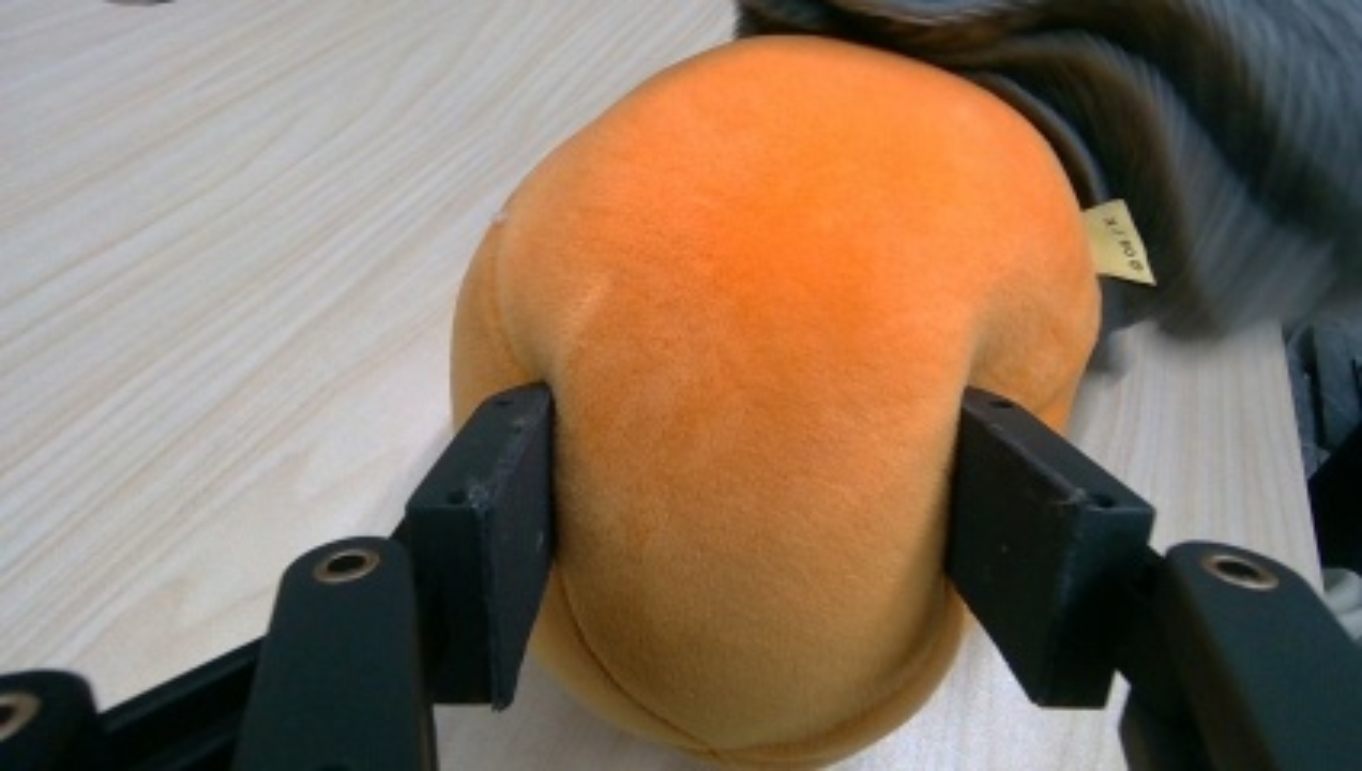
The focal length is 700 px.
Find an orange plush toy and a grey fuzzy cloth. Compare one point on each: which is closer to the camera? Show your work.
Orange plush toy: pixel (782, 258), depth ~ 8.7 cm
Grey fuzzy cloth: pixel (1138, 94), depth ~ 15.7 cm
Comparison: 8.7 < 15.7
Closer to the camera: orange plush toy
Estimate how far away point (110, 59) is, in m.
0.295
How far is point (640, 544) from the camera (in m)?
0.086
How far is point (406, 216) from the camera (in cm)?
24.6
